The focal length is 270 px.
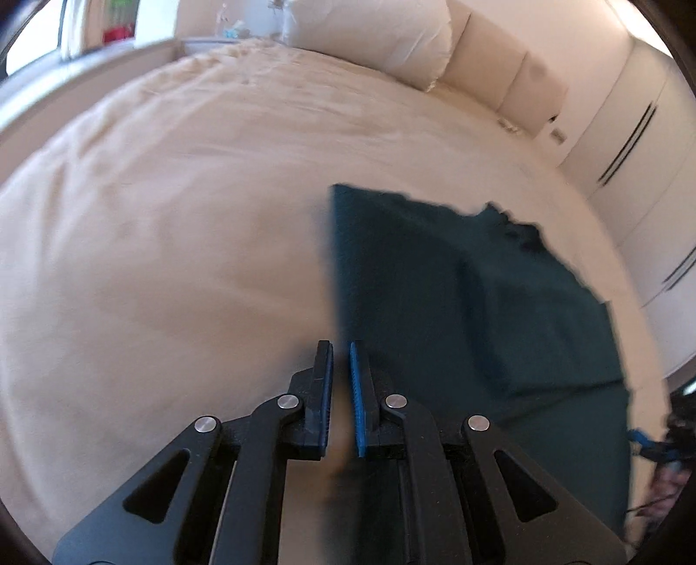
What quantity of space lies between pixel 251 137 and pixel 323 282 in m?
0.180

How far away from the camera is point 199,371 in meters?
0.109

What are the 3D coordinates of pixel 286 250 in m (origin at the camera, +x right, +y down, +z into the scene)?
(-0.034, -0.022, 0.166)

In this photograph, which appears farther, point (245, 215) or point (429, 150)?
point (429, 150)

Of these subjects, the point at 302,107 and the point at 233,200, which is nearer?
the point at 233,200

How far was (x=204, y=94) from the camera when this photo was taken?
0.862ft

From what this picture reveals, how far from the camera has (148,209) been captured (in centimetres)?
14.6

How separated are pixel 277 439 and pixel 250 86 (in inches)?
17.45

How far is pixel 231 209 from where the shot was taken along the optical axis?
17.1 centimetres

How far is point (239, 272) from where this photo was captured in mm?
146

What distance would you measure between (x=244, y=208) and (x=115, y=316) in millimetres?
112

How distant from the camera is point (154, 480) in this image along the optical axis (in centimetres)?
4.2

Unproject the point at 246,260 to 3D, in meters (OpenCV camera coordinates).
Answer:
(-0.055, -0.014, 0.152)

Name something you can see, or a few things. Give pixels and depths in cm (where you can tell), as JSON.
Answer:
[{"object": "white pillow", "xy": [373, 39]}, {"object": "dark teal sweater", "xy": [457, 313], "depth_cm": 16.5}]

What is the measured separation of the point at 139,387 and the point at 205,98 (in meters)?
0.345

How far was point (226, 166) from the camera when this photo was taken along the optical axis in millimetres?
195

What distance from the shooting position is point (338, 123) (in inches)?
12.23

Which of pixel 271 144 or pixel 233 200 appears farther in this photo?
pixel 271 144
